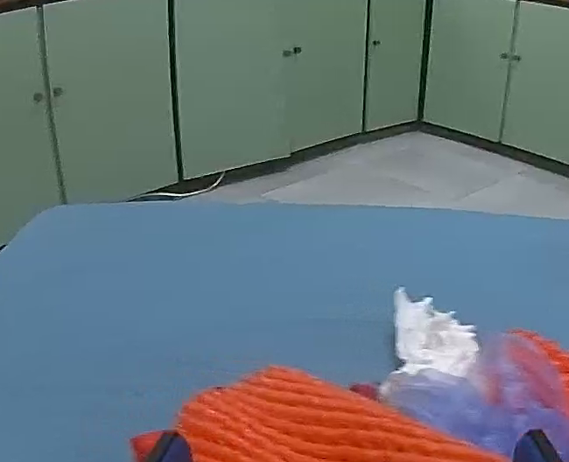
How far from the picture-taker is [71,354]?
331mm

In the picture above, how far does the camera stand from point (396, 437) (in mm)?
171

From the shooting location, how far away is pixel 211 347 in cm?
33.4

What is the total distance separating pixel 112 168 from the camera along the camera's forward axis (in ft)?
5.572

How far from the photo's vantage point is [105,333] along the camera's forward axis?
0.349 m

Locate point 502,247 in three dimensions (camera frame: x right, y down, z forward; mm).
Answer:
(186, 11, 437)

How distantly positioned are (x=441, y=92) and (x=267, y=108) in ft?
3.303

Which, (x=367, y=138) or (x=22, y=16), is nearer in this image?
(x=22, y=16)

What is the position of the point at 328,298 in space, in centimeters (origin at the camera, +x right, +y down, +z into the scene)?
(3.1, 4.8, 37.8)

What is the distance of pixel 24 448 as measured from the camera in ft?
0.842

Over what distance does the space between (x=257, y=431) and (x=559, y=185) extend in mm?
2207

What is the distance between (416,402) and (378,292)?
178 mm

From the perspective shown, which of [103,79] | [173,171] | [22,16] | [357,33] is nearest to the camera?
[22,16]

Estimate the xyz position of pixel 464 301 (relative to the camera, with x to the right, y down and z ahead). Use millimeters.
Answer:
(128, 49, 368)

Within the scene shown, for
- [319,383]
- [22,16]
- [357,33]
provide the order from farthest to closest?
[357,33], [22,16], [319,383]

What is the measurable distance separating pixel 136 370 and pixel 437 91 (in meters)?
2.520

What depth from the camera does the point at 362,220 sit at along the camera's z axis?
49.0 centimetres

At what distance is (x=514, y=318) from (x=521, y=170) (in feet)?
6.814

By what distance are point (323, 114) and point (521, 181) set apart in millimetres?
868

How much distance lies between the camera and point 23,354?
0.332m

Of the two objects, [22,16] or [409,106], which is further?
[409,106]

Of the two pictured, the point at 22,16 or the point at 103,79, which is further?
the point at 103,79

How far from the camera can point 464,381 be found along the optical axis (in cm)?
19.2
